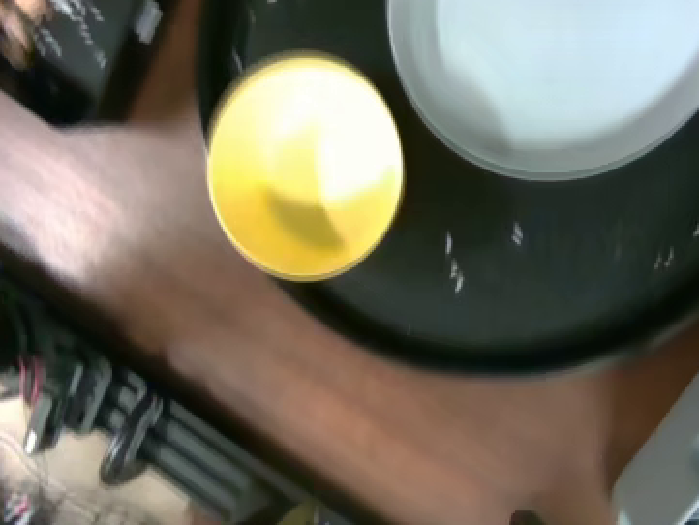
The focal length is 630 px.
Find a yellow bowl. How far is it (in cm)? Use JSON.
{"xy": [304, 150], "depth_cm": 39.6}
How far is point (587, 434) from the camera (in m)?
0.38
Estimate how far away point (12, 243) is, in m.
0.49
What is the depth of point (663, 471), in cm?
32.0
